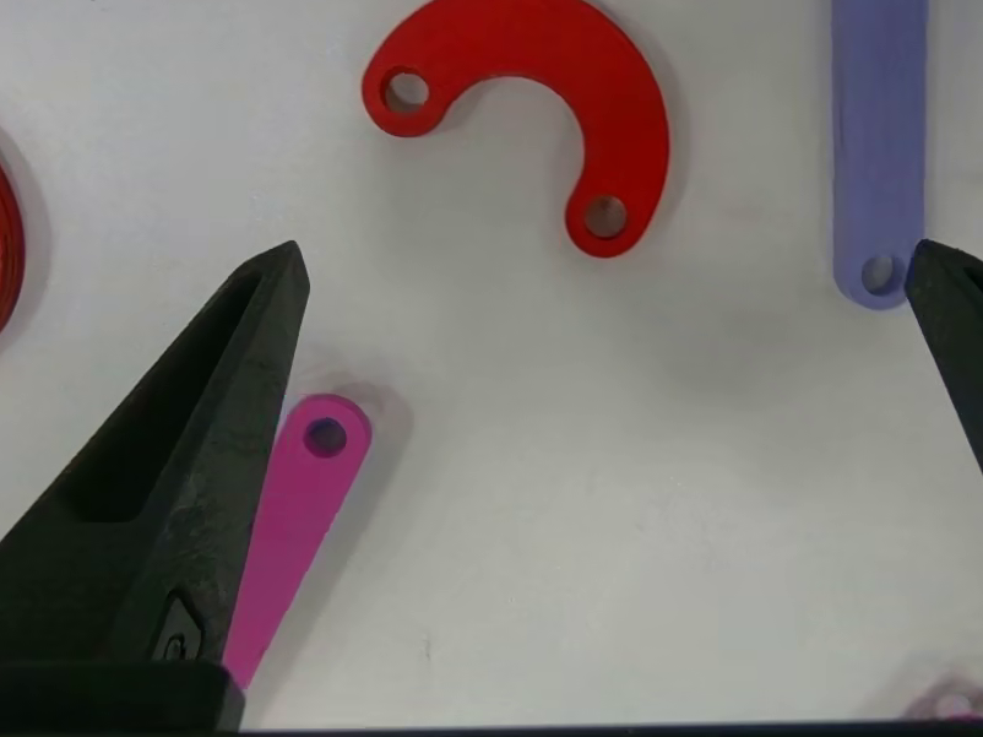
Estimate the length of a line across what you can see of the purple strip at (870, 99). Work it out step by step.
Physical size ≈ 2.0 cm
Endpoints: (832, 99), (926, 99)
Apparent size = 926 − 832 = 94 px
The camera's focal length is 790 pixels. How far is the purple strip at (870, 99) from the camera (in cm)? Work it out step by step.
Depth = focal length × physical size / apparent size = 790 × 2.0 / 94 = 16.8 cm
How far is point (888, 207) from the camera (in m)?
0.173
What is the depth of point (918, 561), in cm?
20.0
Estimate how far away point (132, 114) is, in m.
0.174
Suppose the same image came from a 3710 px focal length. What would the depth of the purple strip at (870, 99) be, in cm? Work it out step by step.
Depth = focal length × physical size / apparent size = 3710 × 2.0 / 94 = 78.9 cm
